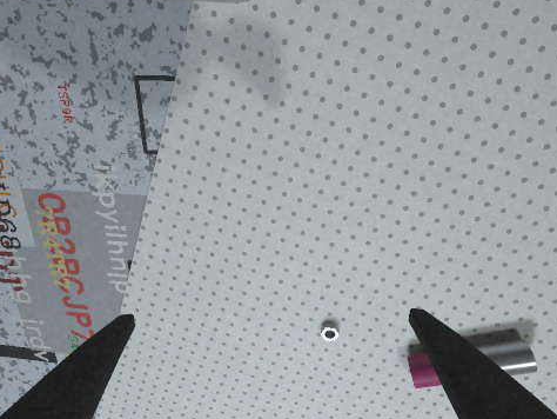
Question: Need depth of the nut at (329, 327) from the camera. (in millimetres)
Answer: 237

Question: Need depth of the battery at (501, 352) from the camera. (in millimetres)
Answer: 218

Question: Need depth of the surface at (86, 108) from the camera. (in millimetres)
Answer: 212

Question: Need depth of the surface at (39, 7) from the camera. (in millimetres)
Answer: 195

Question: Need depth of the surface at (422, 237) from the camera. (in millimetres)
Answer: 212

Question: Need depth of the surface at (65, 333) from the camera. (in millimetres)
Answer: 279

